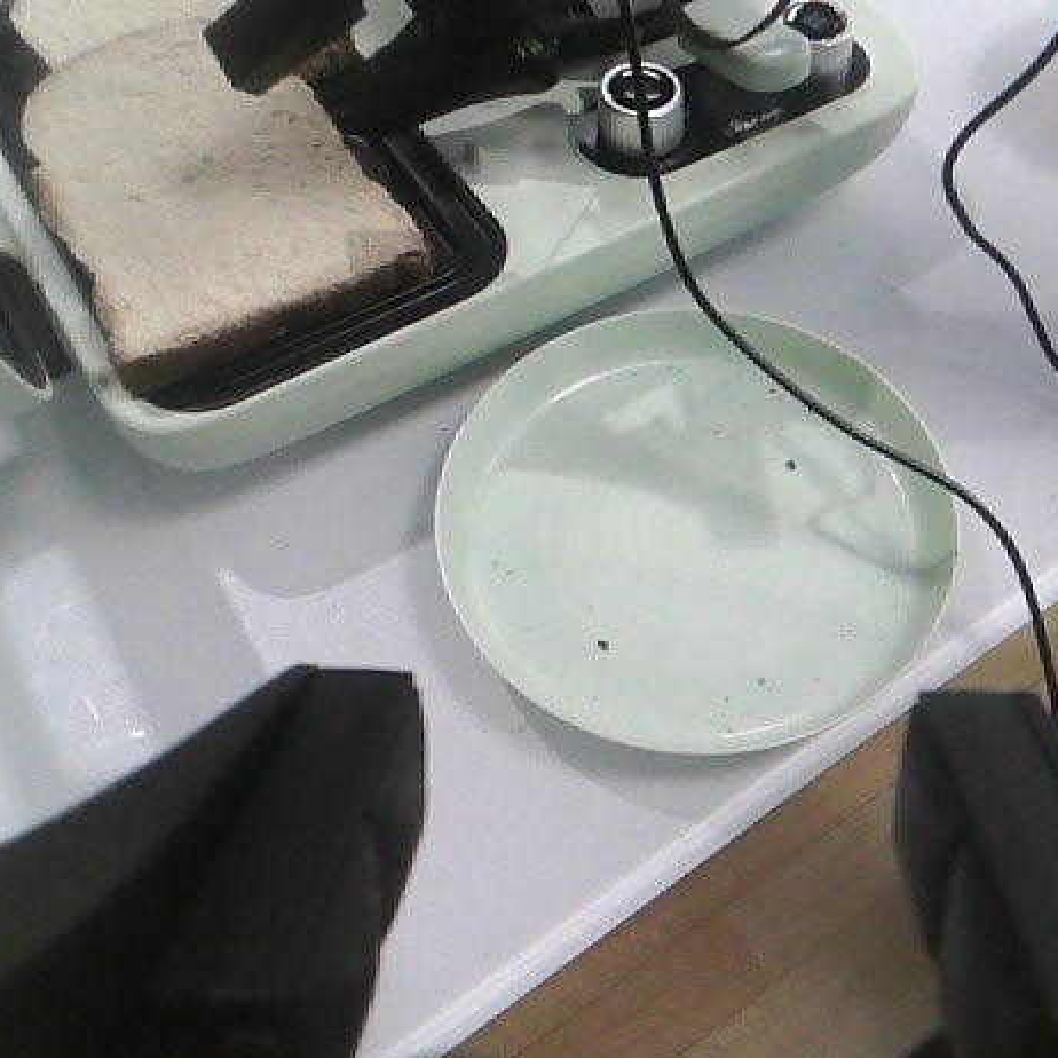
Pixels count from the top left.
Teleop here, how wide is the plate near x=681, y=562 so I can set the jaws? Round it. 18 centimeters
